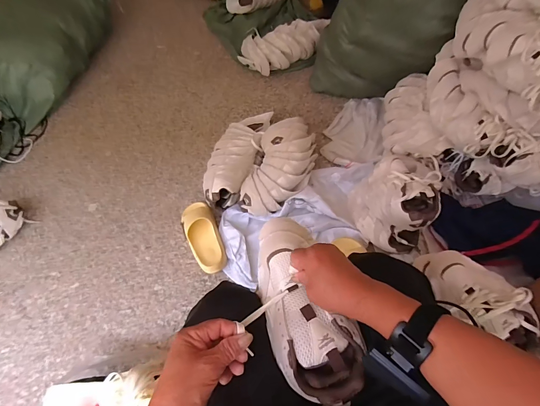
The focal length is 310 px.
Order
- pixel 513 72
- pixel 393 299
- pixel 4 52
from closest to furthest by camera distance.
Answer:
pixel 393 299 → pixel 513 72 → pixel 4 52

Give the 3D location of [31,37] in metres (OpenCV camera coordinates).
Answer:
(-0.970, -0.670, 1.255)

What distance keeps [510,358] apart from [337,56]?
1.098m

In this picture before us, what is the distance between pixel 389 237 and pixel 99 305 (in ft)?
2.768

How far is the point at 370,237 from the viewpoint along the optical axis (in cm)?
87.9

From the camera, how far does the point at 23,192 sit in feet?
3.684

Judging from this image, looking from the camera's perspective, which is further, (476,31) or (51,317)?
(51,317)

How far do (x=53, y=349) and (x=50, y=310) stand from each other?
0.113 m

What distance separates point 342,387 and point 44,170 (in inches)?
51.10

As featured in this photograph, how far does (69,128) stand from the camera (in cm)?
131.8

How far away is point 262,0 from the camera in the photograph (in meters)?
1.678

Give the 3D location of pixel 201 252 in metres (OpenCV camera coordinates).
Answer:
(-0.202, 0.145, 0.916)

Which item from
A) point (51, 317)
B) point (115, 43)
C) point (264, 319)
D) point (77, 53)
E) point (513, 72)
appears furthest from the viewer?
point (115, 43)

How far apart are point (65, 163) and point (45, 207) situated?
8.23 inches

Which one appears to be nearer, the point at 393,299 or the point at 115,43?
the point at 393,299

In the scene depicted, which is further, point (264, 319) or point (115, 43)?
point (115, 43)

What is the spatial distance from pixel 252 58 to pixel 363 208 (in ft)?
2.808

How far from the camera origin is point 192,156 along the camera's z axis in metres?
1.188

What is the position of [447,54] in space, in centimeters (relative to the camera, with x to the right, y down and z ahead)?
(45.6, -38.2, 79.4)

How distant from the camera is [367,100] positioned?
1236 millimetres

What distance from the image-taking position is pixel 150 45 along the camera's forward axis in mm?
1587

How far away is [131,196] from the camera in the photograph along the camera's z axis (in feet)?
3.597

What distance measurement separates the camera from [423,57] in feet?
3.051
